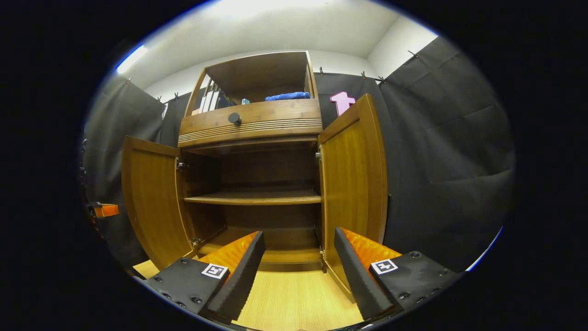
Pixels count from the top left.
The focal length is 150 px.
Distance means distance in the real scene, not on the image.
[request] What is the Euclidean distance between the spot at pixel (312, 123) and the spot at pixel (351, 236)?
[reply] 35.4 cm
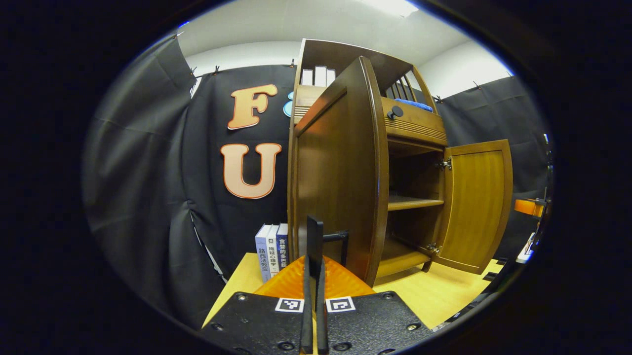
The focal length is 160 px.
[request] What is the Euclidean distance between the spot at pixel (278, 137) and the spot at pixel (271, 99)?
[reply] 27.6 cm
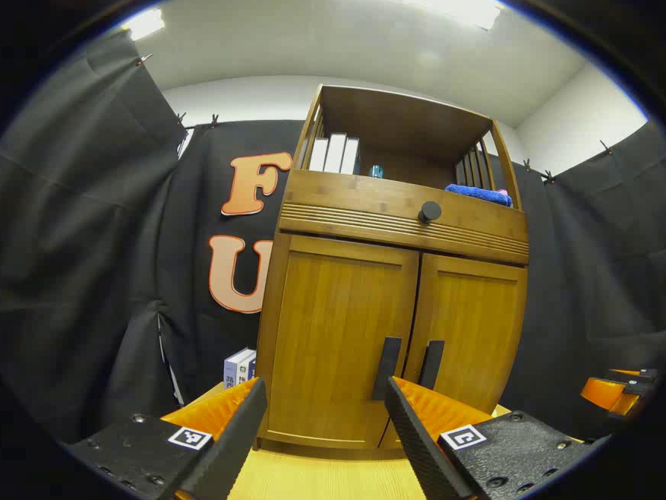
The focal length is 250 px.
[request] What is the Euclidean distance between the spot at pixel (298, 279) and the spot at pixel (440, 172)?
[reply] 79.7 cm
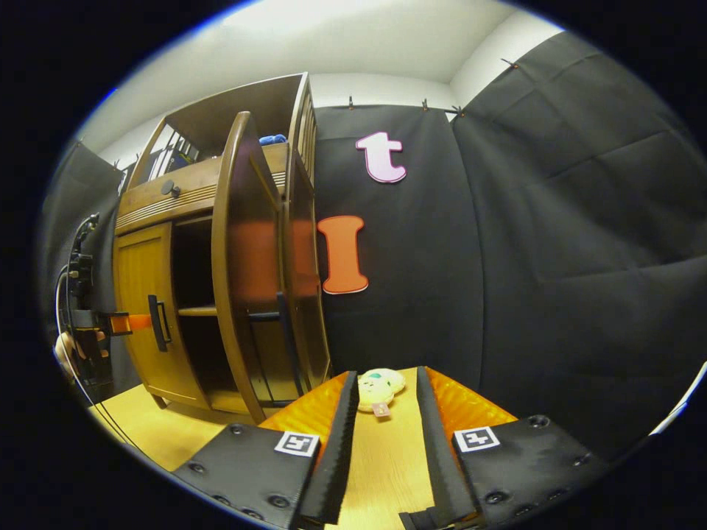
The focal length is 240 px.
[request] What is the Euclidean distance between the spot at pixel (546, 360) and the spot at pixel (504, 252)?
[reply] 45.3 cm
